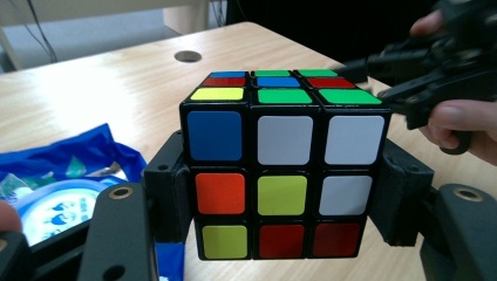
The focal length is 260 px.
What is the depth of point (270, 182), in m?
0.08
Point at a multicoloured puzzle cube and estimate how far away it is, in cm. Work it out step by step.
Pixel: (284, 128)
Edge pixels: (188, 165), (378, 162)
Span in pixels = √((378 - 188)² + (165 - 162)²) = 190 px
True span ≈ 6.0 cm
Depth = focal length × true span / span in pixels = 260 × 6.0 / 190 = 8.2 cm
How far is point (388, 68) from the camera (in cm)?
24.7
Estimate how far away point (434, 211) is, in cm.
6.7
